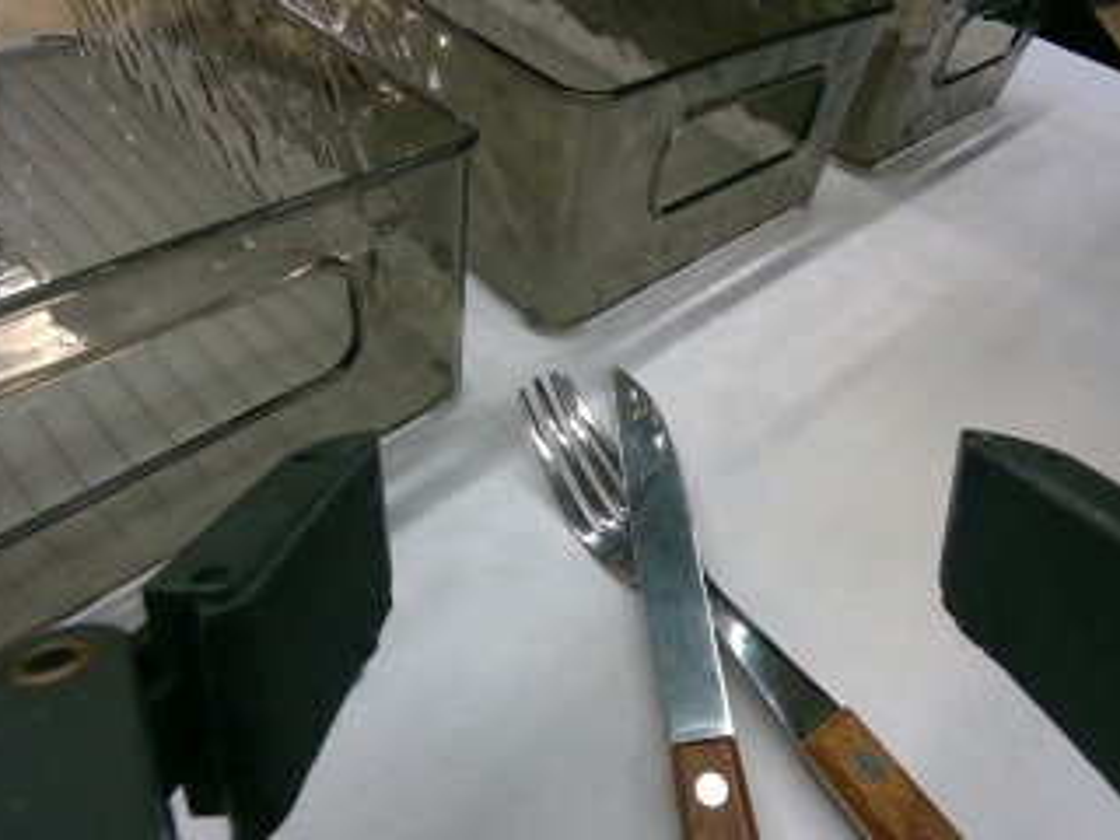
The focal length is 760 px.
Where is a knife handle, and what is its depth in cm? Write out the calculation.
Location: (705, 782)
Opposite edges: (676, 796), (746, 786)
Apparent size = √((746 - 676)² + (796 - 786)²) = 71 px
Physical size ≈ 1.3 cm
Depth = focal length × physical size / apparent size = 760 × 1.3 / 71 = 13.9 cm
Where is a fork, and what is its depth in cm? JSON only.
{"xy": [887, 803], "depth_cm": 14.1}
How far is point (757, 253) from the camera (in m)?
0.279
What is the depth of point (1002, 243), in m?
0.312
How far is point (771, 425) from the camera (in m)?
0.221
